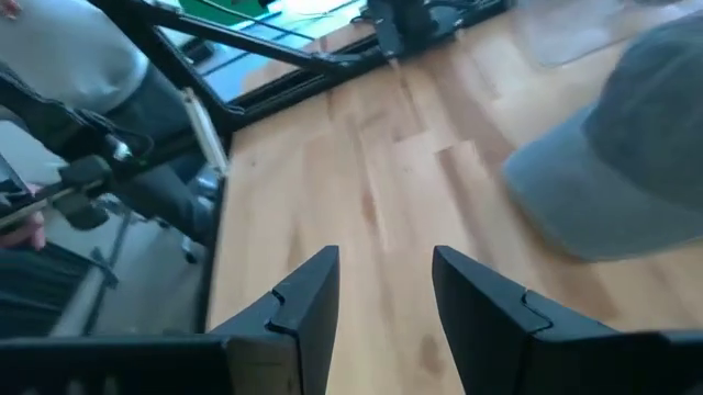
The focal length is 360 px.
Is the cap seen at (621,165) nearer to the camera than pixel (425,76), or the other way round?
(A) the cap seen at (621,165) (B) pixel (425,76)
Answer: A
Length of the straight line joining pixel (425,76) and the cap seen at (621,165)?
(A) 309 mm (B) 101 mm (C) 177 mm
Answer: A
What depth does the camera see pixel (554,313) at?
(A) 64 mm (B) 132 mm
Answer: A
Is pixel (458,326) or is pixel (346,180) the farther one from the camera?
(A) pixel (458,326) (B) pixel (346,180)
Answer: B
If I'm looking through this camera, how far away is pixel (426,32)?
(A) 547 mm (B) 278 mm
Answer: A
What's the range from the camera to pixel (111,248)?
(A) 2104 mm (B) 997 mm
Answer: A
